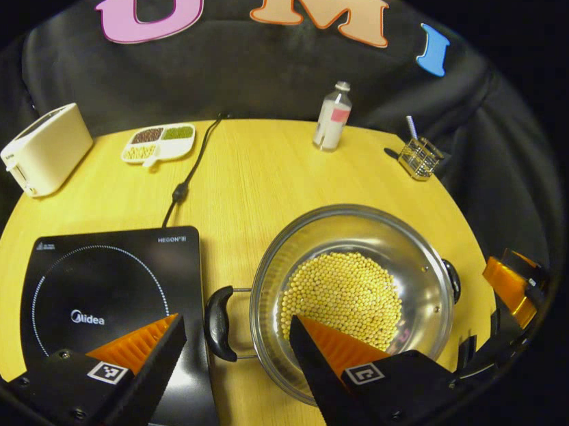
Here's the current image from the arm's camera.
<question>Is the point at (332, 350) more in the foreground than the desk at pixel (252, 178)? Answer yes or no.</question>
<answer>yes</answer>
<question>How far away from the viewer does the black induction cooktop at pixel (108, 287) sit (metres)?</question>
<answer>0.164m</answer>
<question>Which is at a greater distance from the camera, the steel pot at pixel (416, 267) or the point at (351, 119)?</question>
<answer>the point at (351, 119)</answer>
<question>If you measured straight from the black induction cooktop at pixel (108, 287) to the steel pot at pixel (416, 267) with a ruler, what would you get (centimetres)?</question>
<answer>39.6cm</answer>
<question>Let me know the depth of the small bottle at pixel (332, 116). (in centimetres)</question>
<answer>41.9cm</answer>
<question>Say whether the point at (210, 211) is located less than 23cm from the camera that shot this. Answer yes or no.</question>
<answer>no</answer>
